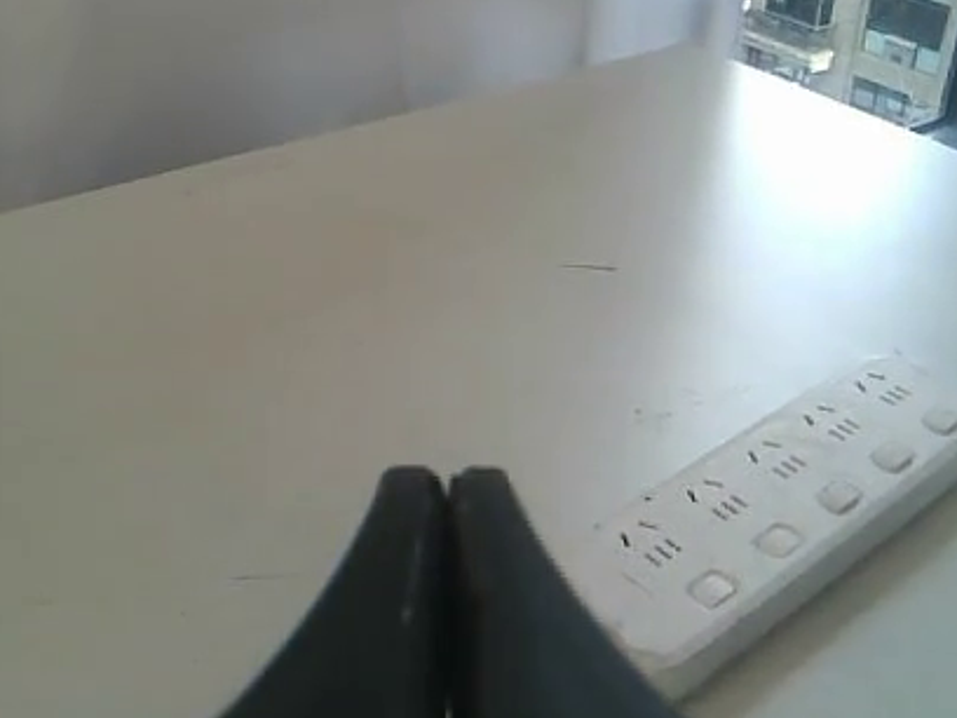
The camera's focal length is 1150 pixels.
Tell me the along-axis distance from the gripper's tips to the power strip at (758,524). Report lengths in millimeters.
296 millimeters
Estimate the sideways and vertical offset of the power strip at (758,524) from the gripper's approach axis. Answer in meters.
0.131 meters right, 0.197 meters down
